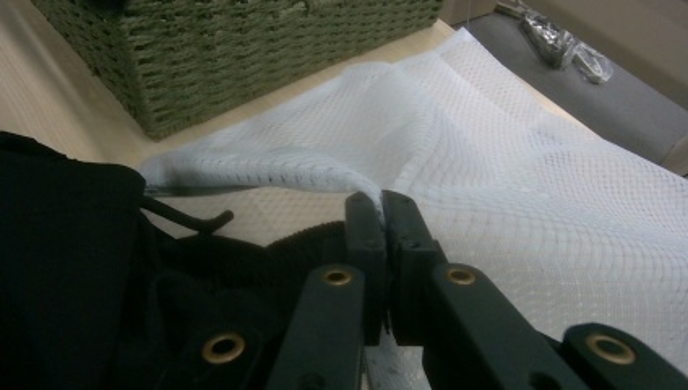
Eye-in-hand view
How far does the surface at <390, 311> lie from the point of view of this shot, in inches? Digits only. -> 3.2
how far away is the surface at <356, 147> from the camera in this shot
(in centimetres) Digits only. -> 28.6
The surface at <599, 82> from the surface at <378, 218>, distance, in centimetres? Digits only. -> 250.2
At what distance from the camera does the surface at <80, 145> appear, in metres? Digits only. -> 0.252
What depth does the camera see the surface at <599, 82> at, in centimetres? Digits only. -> 201.3
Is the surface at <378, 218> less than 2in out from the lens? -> No.
